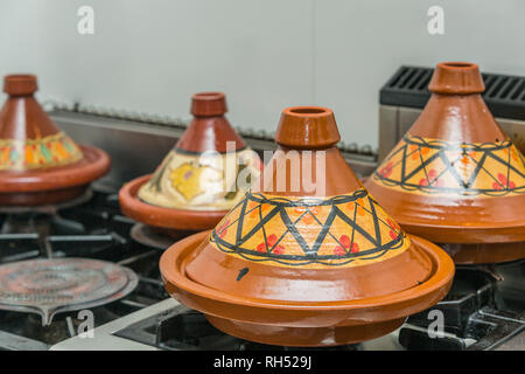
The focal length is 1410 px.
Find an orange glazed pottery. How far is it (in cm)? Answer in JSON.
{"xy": [307, 251], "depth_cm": 130.6}
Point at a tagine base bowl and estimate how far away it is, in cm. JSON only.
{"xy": [302, 313], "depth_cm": 124.8}
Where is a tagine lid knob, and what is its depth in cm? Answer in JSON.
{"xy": [307, 127], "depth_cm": 132.4}
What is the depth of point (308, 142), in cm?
132.7
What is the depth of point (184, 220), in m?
1.657
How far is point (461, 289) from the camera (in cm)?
150.6
